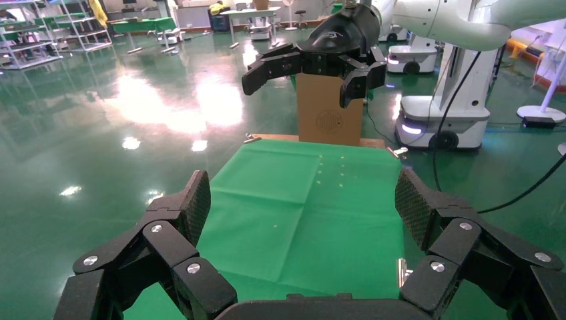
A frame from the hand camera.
the spot at <46, 227> depth value (meters):
1.80
depth at the spot at <101, 141> (meters):
2.69
the spot at <443, 182> depth from viewpoint (meters):
2.00
